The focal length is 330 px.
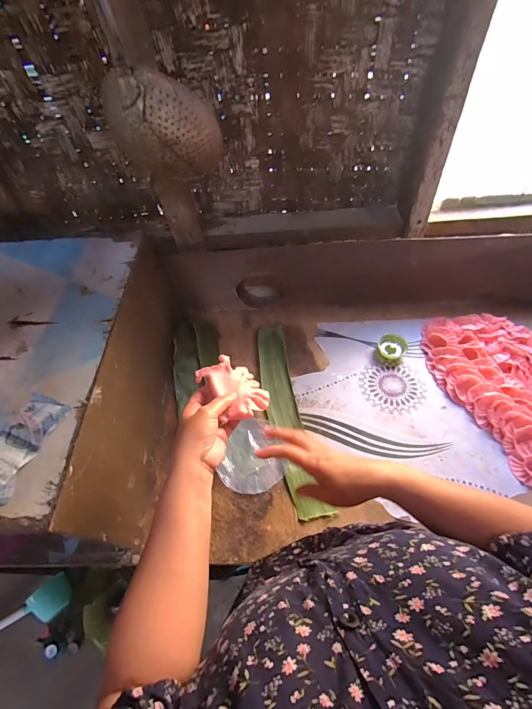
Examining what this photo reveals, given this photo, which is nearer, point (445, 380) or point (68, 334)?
point (68, 334)

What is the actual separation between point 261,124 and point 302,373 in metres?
0.526

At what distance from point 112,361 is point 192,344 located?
0.286 meters

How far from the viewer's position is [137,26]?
1.519 feet

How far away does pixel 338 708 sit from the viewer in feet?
0.619

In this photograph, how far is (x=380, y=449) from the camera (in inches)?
24.19

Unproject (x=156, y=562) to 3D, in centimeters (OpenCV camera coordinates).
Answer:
(-10.4, 19.7, 31.1)

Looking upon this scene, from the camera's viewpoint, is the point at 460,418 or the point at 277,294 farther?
the point at 277,294

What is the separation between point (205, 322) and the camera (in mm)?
812

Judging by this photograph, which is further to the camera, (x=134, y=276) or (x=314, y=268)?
(x=314, y=268)

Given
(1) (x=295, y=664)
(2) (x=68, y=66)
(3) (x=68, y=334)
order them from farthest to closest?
(2) (x=68, y=66) → (3) (x=68, y=334) → (1) (x=295, y=664)

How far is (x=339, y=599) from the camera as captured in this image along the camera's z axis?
25.7 cm

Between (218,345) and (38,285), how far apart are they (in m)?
0.366

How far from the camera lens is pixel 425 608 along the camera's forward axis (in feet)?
0.746

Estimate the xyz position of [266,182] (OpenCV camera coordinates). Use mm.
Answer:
(1, -408, 777)

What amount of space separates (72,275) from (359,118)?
25.07 inches

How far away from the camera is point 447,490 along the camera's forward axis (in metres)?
0.348

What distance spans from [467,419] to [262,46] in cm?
78.0

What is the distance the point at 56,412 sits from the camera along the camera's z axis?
0.428 metres

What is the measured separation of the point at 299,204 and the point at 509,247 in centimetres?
49.4

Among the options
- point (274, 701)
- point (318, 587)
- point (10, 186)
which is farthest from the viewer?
point (10, 186)

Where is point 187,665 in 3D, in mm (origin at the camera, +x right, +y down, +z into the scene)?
(-67, 266, 279)

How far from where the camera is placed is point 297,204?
32.18 inches
